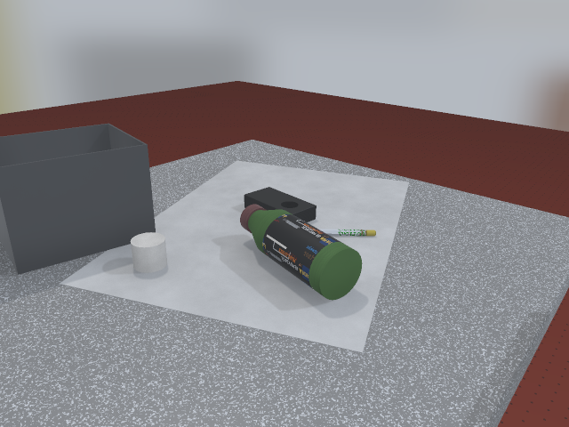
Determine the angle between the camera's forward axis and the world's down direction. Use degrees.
Around 66 degrees.
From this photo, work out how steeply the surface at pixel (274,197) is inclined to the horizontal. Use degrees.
Around 0 degrees.
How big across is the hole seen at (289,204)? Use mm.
Around 21 mm.
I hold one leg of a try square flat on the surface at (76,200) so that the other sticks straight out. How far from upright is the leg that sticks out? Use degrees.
Around 90 degrees.
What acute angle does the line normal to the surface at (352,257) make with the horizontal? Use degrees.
Around 0 degrees.
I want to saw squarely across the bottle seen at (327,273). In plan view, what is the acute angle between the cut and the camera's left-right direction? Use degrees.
Around 36 degrees.
